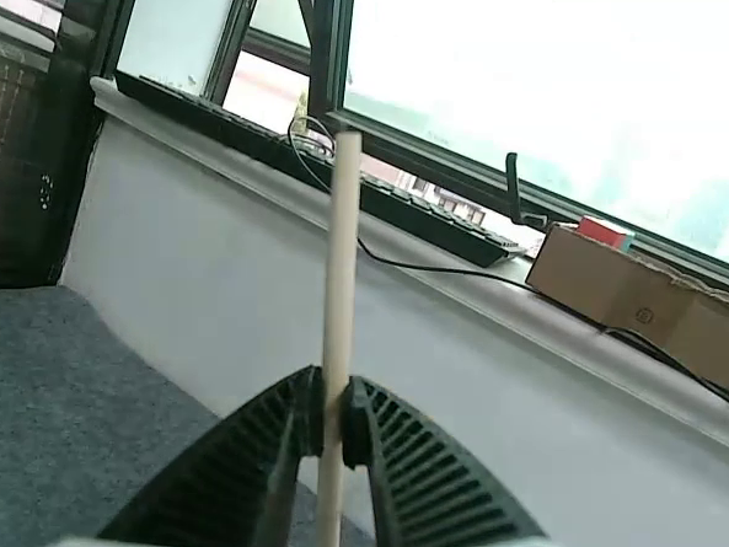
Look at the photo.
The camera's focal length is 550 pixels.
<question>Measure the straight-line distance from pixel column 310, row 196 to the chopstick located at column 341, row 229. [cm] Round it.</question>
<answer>36 centimeters</answer>
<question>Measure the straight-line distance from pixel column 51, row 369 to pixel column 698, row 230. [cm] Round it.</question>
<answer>74 centimeters</answer>
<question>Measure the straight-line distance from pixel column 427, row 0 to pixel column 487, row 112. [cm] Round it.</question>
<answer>17 centimeters</answer>
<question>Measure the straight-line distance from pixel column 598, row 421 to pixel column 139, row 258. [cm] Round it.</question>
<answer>49 centimeters</answer>
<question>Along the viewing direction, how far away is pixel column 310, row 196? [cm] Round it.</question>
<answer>47 centimeters</answer>
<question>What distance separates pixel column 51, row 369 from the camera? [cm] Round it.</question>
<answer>56 centimeters</answer>
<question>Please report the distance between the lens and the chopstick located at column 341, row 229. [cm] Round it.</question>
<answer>12 centimeters</answer>
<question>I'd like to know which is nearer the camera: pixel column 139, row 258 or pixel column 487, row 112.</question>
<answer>pixel column 139, row 258</answer>
